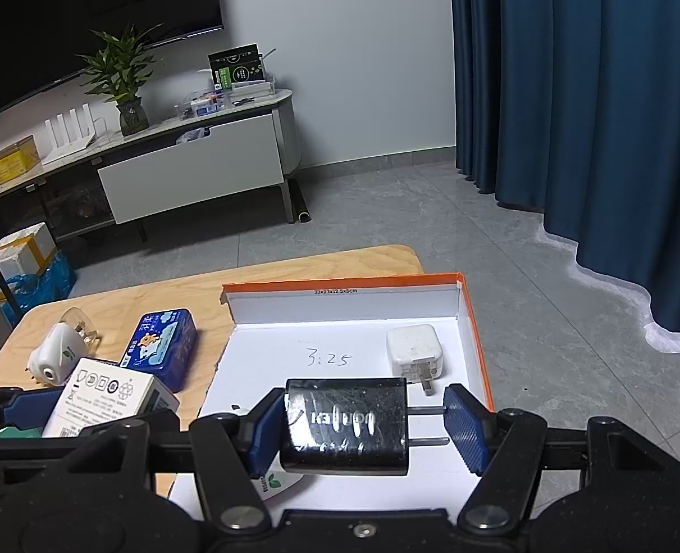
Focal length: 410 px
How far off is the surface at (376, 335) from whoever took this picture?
Roughly 0.39m from the viewpoint.
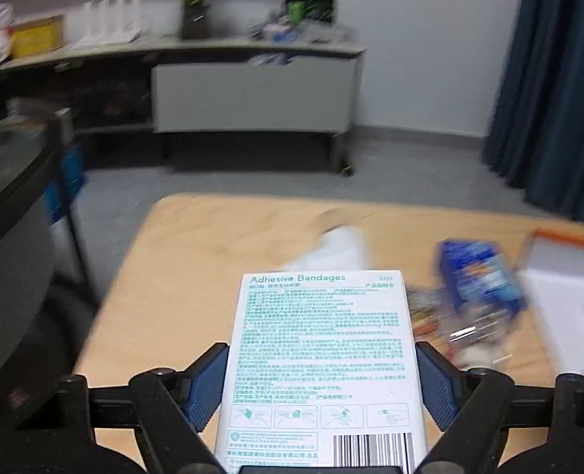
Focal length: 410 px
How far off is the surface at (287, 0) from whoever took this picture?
Roughly 1.39m from the viewpoint.
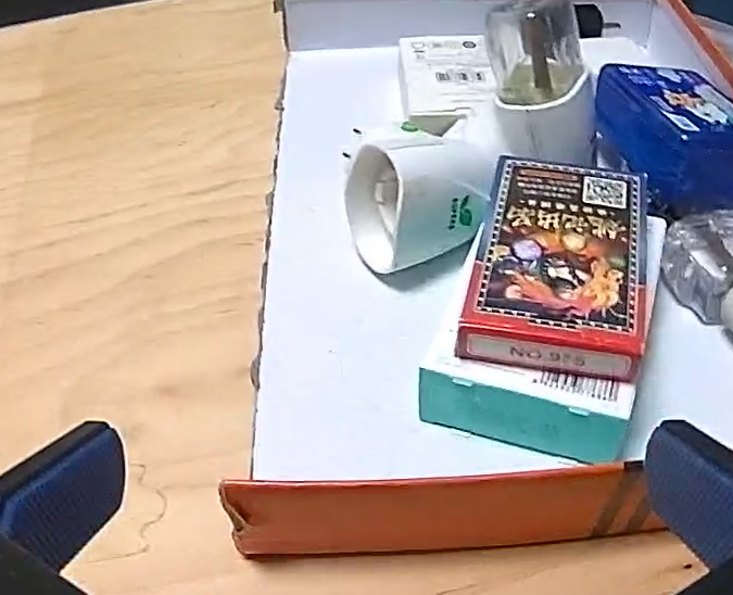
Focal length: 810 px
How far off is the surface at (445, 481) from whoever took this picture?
Roughly 0.23m from the viewpoint.
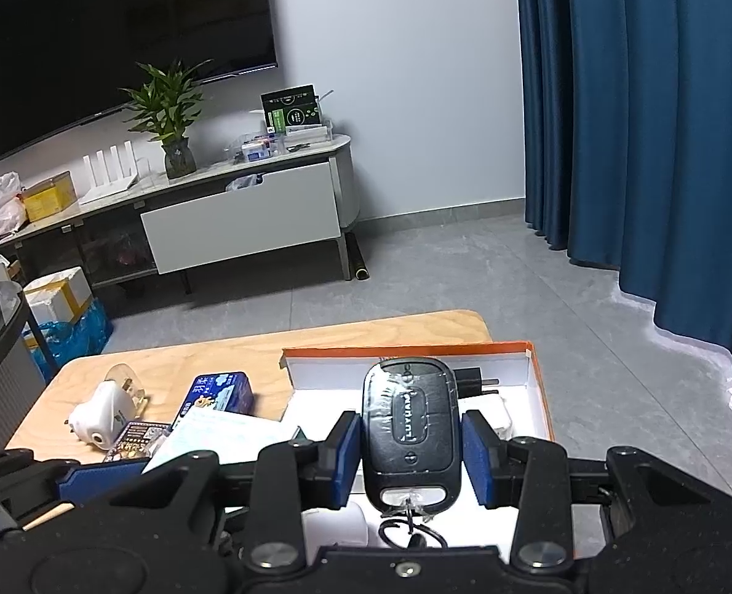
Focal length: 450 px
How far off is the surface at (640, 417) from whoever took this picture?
Roughly 0.83m from the viewpoint.
